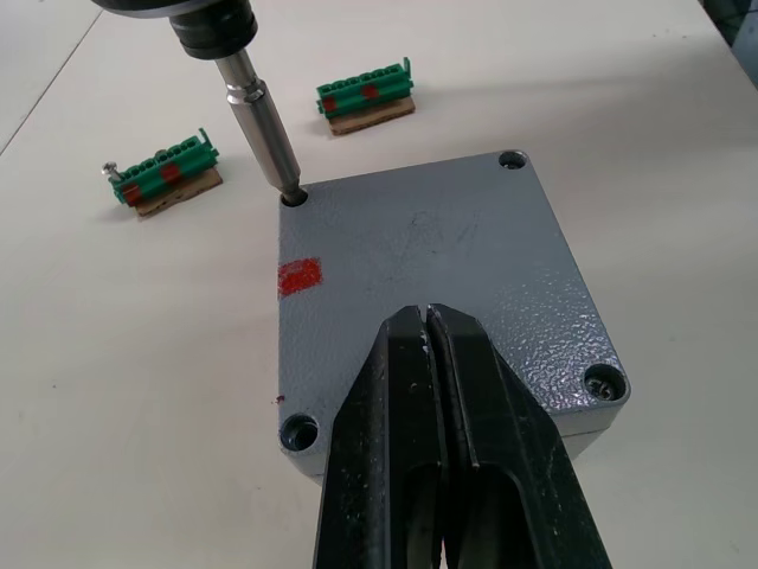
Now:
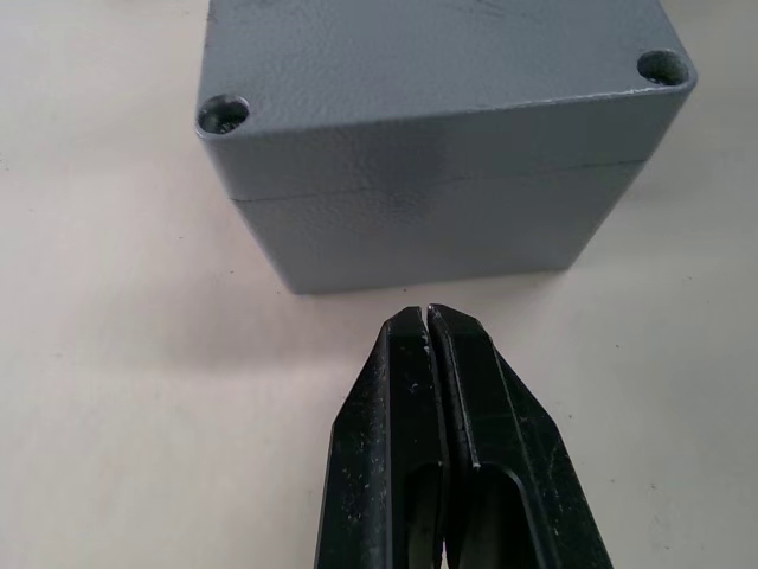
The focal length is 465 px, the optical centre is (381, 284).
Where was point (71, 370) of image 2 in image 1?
out of view
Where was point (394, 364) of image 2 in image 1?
on the gripper
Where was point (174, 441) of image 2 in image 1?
out of view
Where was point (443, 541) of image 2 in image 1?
on the gripper
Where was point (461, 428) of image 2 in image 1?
on the gripper
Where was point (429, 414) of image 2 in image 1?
on the gripper
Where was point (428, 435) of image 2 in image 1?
on the gripper
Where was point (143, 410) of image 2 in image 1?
out of view
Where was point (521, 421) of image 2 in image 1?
on the gripper
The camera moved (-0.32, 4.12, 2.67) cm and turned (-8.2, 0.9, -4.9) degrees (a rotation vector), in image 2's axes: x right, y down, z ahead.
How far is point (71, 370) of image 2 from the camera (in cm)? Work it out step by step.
In image 1: out of view, so can't triangulate
Depth ≈ 11.9 cm
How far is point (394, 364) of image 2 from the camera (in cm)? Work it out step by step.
In image 1: it moves with the camera, so can't triangulate
Depth ≈ 7.1 cm
